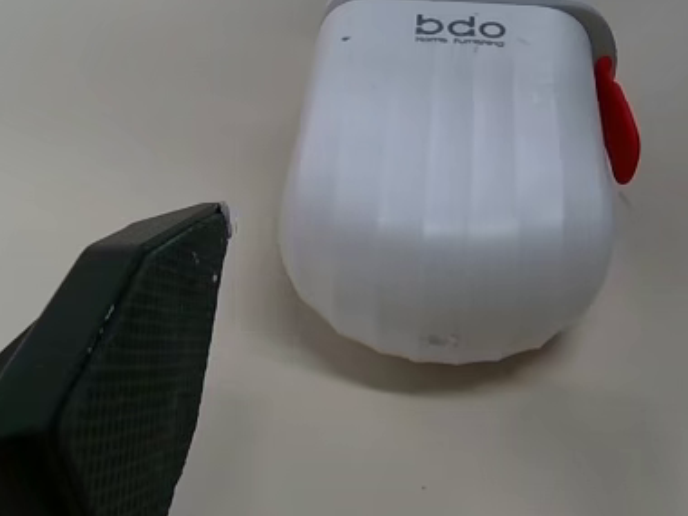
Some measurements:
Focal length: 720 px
[request] How far off is the spot at 540,361 from whoever took this picture, in centimeters? Roughly is fine. Spell it out.
[reply] fourteen centimetres
[request] For the spot at 174,453 and the spot at 294,363, which is farther from the camera?
[reply] the spot at 294,363
[request] Answer this for the image: the spot at 428,384 closer to the camera than the spot at 183,391? (yes/no)
[reply] no
[request] Depth to the spot at 292,209, please. I need it in centimeters. Roughly is fine. Spell it out.
[reply] thirteen centimetres
